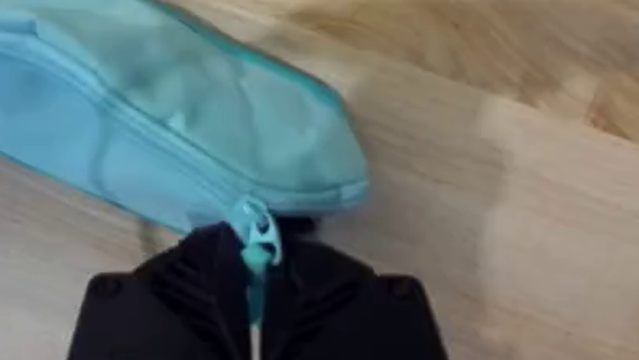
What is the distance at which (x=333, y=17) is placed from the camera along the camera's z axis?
10.70 inches

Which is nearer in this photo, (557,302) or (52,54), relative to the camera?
(52,54)

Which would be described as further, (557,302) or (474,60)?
(557,302)

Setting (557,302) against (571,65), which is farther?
(557,302)

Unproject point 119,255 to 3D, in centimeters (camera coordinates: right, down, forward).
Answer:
(-10.2, 3.8, 29.1)

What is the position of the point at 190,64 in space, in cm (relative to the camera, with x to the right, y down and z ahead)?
(-4.8, -4.4, 21.9)

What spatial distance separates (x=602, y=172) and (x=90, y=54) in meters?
0.228

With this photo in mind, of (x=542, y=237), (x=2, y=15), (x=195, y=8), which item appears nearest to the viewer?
(x=2, y=15)

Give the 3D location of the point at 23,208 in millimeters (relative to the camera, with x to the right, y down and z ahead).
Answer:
(-150, 14, 285)

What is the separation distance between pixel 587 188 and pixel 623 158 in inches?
0.79

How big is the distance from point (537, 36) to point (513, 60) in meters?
0.014

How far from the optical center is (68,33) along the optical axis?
19.8 cm

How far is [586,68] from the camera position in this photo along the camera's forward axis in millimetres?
278

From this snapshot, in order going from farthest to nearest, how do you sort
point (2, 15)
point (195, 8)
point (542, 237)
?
point (542, 237)
point (195, 8)
point (2, 15)

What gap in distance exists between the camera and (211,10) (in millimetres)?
270

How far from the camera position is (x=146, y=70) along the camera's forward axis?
0.207 m

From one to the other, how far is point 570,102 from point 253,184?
0.157 m

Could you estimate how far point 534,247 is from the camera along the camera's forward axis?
0.292 meters

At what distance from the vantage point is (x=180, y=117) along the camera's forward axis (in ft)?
0.670

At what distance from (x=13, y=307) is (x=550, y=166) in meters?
0.275

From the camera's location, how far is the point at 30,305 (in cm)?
29.5

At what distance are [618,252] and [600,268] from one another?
0.035 feet

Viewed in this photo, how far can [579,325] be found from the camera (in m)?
0.300
